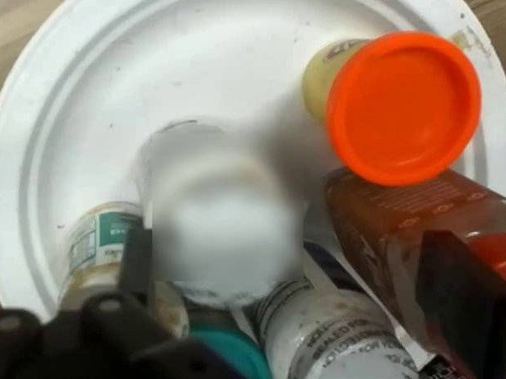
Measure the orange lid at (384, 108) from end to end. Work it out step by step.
Physical span ≈ 5.1 cm
Endpoints: (327, 108), (480, 108)
Apparent span = 480 - 327 = 153 px
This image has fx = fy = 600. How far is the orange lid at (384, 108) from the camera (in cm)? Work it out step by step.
Depth = focal length * physical span / apparent span = 600 * 5.1 / 153 = 20.0 cm
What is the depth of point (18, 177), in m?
0.227
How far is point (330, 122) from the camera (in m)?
0.196
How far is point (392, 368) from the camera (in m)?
0.191
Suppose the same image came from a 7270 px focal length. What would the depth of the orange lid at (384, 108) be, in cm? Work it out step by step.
Depth = focal length * physical span / apparent span = 7270 * 5.1 / 153 = 242.3 cm
